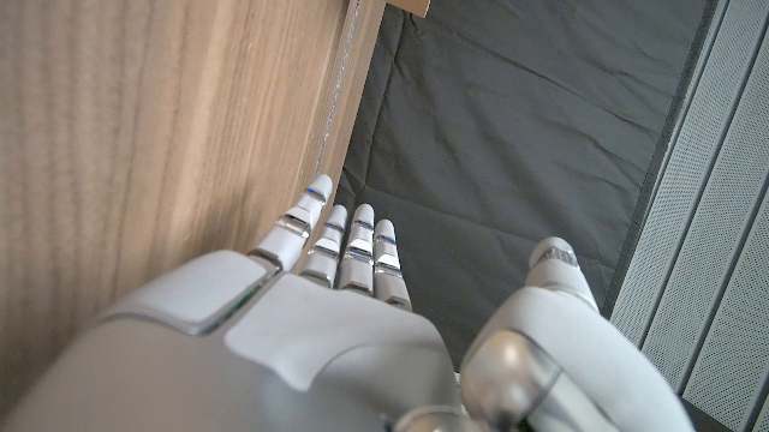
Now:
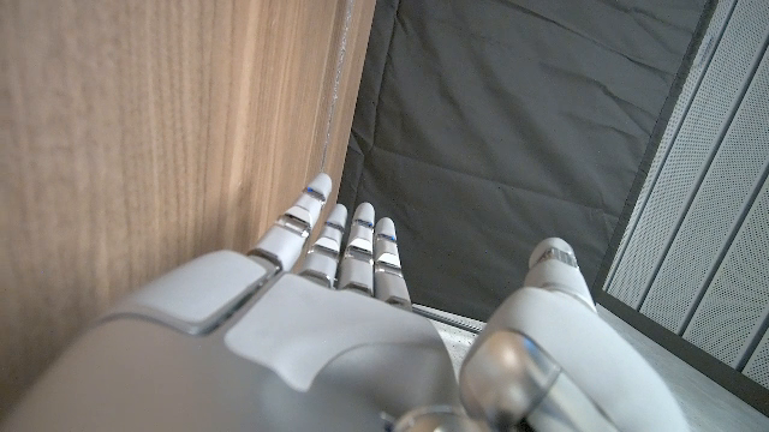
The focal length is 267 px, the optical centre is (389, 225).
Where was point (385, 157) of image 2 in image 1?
[377, 197]
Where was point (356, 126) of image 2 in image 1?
[348, 164]
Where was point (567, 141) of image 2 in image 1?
[561, 190]
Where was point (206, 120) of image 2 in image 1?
[122, 155]
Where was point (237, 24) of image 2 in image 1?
[190, 34]
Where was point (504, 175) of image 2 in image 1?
[499, 221]
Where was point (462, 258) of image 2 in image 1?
[455, 307]
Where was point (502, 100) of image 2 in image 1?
[497, 147]
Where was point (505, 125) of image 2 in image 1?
[499, 171]
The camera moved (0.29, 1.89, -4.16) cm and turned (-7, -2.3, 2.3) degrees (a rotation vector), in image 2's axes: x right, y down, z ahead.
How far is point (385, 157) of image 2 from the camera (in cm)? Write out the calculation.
In image 1: (377, 197)
Lens distortion: small
Corrected for the turn = (377, 197) rotated by (7, 2.3, -2.3) degrees = (386, 164)
Disparity in y = 164 - 157 = 7 px, too small to triangulate
Depth by eye: about 68.0 cm
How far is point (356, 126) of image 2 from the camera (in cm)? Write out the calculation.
In image 1: (348, 164)
Lens distortion: small
Corrected for the turn = (348, 164) rotated by (7, 2.3, -2.3) degrees = (354, 131)
Disparity in y = 131 - 126 = 5 px, too small to triangulate
Depth by eye: about 65.3 cm
